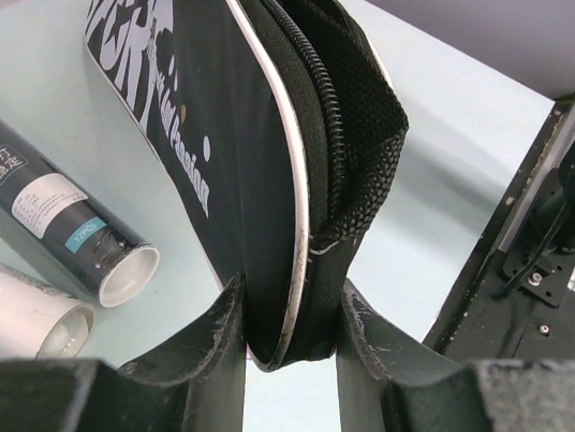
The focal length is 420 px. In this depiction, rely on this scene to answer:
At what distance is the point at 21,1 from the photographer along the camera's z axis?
62.1cm

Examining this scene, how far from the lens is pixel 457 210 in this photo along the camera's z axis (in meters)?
0.50

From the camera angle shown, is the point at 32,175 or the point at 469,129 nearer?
the point at 32,175

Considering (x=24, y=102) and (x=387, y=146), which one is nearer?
(x=387, y=146)

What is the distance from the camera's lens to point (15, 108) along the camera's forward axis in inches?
20.28

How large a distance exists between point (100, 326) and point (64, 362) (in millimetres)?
395

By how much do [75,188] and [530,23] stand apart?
2.218ft

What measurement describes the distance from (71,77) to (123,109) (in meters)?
0.09

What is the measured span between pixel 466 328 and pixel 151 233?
1.113 feet

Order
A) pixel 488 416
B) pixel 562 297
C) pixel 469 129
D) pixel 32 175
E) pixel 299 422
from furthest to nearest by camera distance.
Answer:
pixel 469 129 → pixel 562 297 → pixel 32 175 → pixel 299 422 → pixel 488 416

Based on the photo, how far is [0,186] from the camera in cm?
38.8

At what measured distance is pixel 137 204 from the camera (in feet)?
1.51

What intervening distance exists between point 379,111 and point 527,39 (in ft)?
2.32

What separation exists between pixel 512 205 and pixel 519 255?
8.0 centimetres

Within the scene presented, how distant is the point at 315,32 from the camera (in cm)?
10.9

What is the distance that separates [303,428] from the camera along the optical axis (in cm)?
35.6

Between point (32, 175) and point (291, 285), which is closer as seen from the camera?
point (291, 285)

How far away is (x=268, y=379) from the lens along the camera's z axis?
37.6cm

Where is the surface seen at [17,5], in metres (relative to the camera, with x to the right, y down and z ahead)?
(-0.380, -0.295, 0.615)

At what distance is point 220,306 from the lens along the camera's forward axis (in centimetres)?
11.1

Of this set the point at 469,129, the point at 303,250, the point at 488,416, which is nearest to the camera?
the point at 488,416

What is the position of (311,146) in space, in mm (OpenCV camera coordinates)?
(6, -15, 95)

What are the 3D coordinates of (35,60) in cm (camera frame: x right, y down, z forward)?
(-32.7, -20.1, 56.1)
